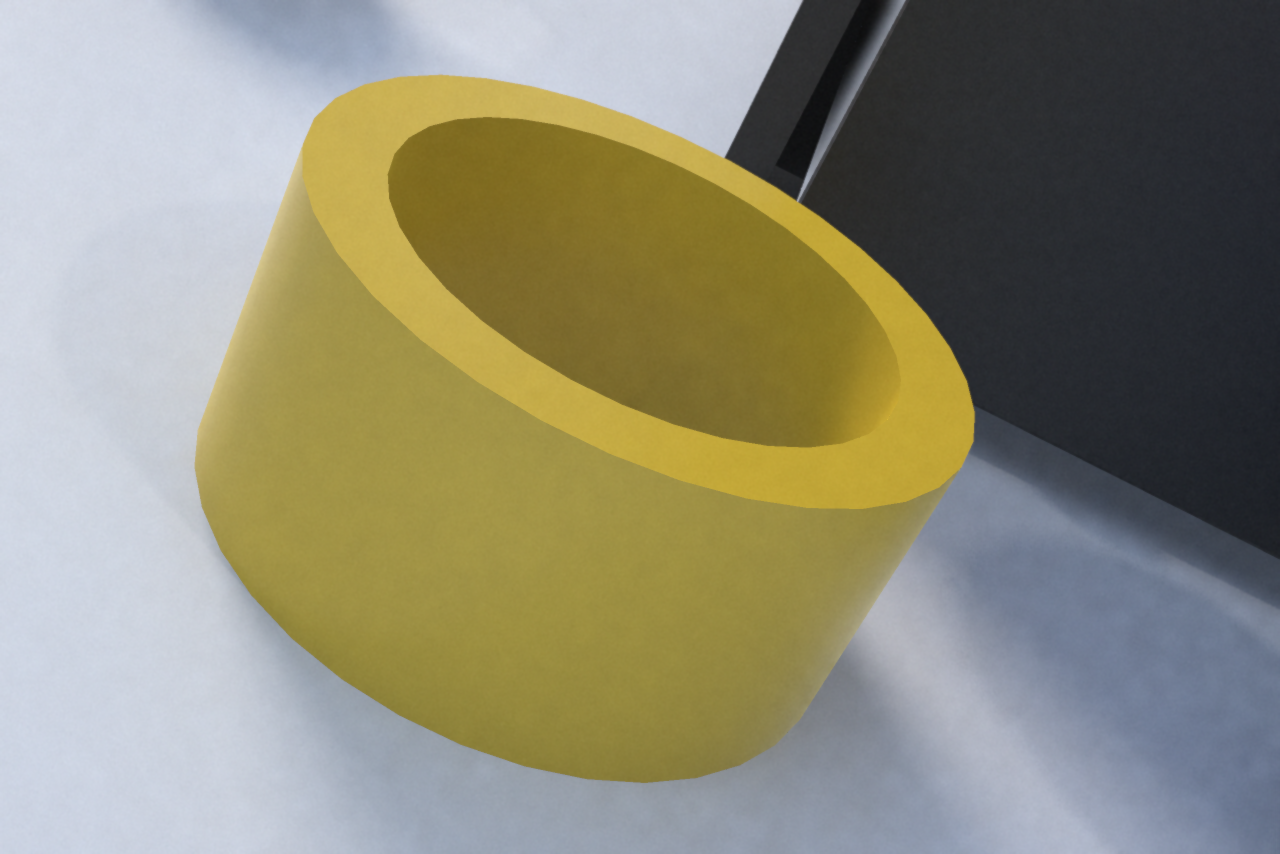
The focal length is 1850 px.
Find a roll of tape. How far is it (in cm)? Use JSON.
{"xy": [540, 491], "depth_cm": 21.4}
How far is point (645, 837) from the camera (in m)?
0.234
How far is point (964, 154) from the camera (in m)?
0.326
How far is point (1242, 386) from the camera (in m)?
0.335
